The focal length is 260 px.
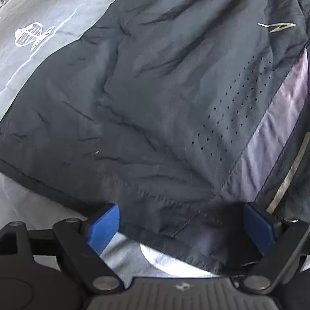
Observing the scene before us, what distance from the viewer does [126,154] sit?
0.176 meters

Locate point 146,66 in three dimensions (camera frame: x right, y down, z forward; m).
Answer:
(-0.007, -0.068, 0.188)

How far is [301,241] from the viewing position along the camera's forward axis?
73mm

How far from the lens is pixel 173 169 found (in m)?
0.159

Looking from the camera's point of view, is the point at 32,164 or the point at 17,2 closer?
the point at 32,164

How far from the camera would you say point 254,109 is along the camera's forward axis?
14.9 centimetres

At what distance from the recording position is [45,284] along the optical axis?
5.3 centimetres

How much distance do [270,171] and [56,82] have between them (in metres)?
0.193

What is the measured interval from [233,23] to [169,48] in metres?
0.057

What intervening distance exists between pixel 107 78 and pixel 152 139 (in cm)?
7.3

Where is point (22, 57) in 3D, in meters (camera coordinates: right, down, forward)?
(-0.214, -0.151, 0.350)

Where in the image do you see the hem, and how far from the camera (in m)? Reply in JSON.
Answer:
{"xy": [149, 219], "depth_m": 0.153}

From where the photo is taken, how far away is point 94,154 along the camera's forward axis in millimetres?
185

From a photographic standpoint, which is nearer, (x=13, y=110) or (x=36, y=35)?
(x=13, y=110)

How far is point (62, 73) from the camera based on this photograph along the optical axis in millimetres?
222

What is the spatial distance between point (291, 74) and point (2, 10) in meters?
0.844

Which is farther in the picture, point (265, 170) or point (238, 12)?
point (238, 12)

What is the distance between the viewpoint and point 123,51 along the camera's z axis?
0.666 ft
